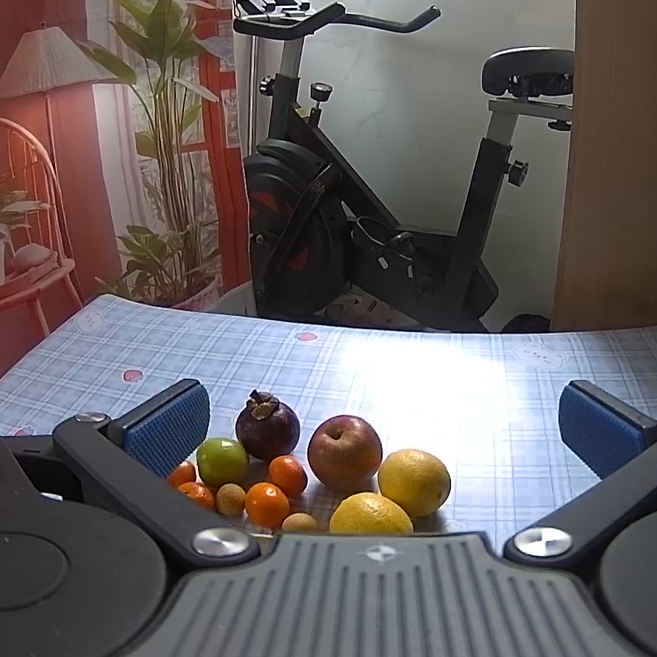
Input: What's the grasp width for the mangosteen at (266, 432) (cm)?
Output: 6.0 centimetres
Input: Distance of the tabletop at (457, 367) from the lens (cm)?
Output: 63.2 centimetres
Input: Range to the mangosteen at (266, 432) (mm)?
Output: 475 millimetres
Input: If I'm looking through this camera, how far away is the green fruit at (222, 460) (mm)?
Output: 444 millimetres
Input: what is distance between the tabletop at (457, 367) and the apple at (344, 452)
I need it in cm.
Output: 22.9 centimetres
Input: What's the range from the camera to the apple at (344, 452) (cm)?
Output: 44.0 centimetres
